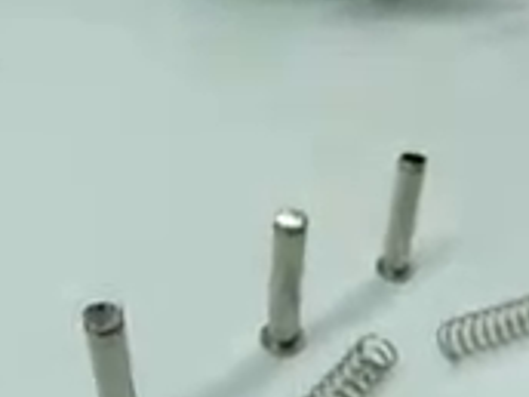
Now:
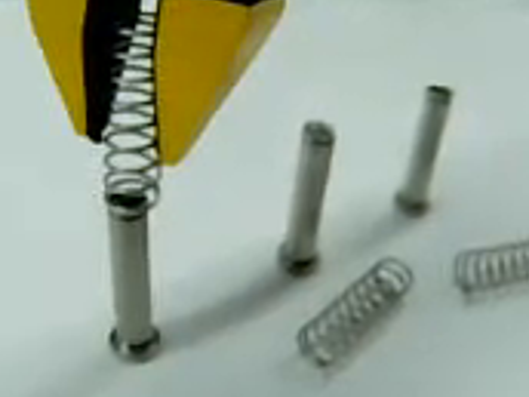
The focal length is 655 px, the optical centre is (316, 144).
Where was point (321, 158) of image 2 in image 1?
[295, 245]
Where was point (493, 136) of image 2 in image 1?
[470, 190]
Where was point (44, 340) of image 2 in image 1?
out of view
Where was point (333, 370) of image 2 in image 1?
out of view
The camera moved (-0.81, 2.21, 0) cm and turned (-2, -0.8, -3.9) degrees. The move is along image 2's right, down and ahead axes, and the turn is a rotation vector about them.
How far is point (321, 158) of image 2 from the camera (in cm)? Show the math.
Match in image 1: (295, 245)
Lens distortion: small
Without the rotation = (295, 245) rotated by (2, 0.8, 3.9) degrees = (298, 220)
Parallax in y = 220 - 158 = 62 px
Pixels from centre = 220 - 144 = 76 px
Depth = (focal length * move down - pixels from centre * move ahead) / parallax = (655 * 2.21 - 76 * 0) / 62 = (1447.55 - 0) / 62 = 1447.55 / 62 = 23.3 cm
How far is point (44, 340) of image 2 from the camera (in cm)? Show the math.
Match in image 1: out of view, so can't triangulate
Depth: about 19.7 cm
